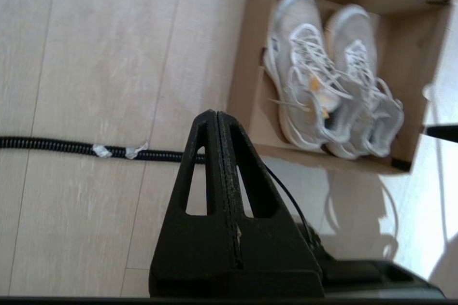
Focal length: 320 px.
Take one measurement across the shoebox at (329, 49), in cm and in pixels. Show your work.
True size ≈ 36.3 cm
Edges: (240, 34), (437, 69)
Apparent size = sqrt((437 - 240)^2 + (69 - 34)^2) = 200 px
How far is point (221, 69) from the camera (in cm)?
60.6
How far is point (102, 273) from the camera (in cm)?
62.6
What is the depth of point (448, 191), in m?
0.75
